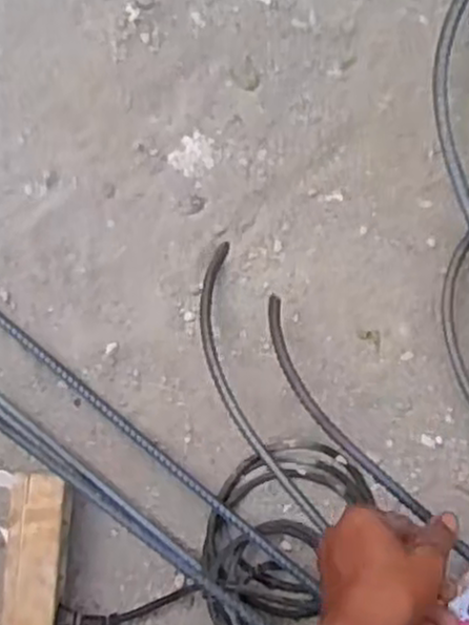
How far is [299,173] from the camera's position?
65.2 cm

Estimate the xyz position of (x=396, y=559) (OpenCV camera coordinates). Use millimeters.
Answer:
(98, 148, 466)

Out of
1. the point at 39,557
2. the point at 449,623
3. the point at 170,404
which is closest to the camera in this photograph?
the point at 449,623

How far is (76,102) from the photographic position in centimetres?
65.5

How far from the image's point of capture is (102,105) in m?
0.654

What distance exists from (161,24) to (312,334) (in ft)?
0.884

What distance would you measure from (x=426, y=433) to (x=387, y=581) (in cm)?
19.5

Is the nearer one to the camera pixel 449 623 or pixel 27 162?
pixel 449 623

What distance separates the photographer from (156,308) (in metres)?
0.651

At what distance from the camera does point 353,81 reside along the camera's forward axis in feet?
2.127

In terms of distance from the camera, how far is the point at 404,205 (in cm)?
64.6

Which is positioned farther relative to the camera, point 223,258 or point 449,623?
point 223,258

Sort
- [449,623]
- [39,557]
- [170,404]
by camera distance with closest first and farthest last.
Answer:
[449,623], [39,557], [170,404]

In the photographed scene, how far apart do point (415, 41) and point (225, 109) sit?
0.503 feet

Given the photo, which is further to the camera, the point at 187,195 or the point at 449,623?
the point at 187,195

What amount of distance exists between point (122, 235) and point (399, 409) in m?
0.263

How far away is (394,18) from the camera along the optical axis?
648mm

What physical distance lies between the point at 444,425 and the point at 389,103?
0.256 m

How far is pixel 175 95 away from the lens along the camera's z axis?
653 millimetres

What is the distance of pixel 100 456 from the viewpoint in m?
0.636

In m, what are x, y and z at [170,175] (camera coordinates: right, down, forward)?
(-0.052, -0.108, 0.652)

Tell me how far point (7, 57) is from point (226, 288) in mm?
259

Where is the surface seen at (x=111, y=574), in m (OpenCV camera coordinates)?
(-0.102, 0.217, 0.634)
